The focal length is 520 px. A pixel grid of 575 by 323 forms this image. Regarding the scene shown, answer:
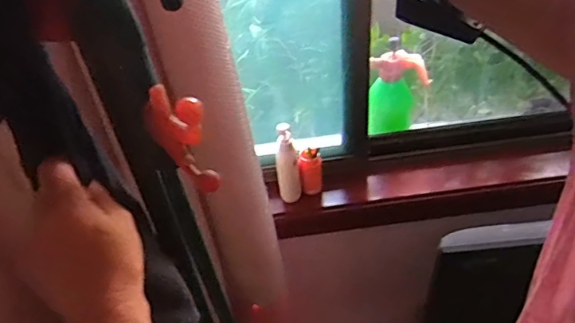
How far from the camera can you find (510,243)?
86.3cm

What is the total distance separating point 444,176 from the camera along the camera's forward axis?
1213 mm

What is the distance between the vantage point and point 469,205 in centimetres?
122.8

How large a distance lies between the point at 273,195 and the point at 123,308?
929 millimetres

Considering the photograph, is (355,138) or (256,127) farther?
(256,127)

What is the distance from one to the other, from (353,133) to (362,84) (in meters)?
0.13

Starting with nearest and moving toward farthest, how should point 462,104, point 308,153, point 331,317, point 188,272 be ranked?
1. point 188,272
2. point 308,153
3. point 462,104
4. point 331,317

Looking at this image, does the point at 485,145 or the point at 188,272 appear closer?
the point at 188,272

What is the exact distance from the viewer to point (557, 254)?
0.914 feet

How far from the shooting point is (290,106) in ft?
5.26

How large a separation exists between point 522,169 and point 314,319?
87.5 centimetres

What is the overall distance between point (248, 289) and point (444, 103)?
0.82 metres

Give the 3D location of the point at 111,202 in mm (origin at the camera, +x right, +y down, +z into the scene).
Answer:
(-124, 29, 363)

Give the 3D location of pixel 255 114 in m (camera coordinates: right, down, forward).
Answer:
(-0.100, -0.144, 1.596)

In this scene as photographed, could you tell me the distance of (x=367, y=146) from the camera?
1.22 metres

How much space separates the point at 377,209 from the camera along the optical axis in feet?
3.98

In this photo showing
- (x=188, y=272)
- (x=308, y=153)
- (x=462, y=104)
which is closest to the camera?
(x=188, y=272)

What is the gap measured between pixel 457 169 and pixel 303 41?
24.21 inches

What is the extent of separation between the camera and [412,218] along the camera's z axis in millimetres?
1261

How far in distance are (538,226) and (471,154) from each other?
39.6 cm

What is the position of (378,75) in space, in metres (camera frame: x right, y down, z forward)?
(0.217, -0.204, 1.228)

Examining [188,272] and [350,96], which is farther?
[350,96]

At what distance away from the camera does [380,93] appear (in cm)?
125.1
